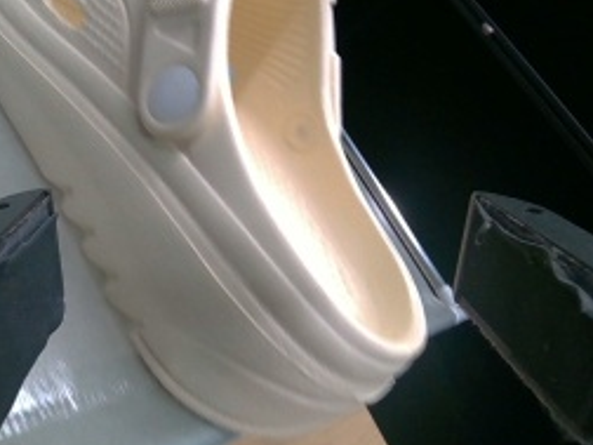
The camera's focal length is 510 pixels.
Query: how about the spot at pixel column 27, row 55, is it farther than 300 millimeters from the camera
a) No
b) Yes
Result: a
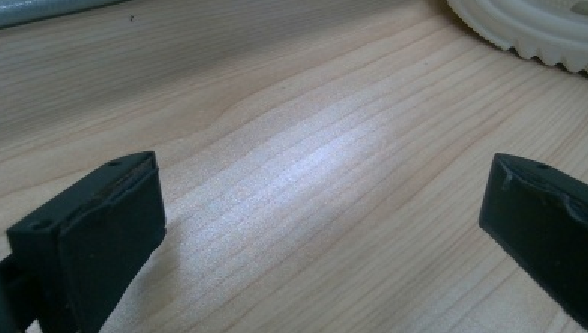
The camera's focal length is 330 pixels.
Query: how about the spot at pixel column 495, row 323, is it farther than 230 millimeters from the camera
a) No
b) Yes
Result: a
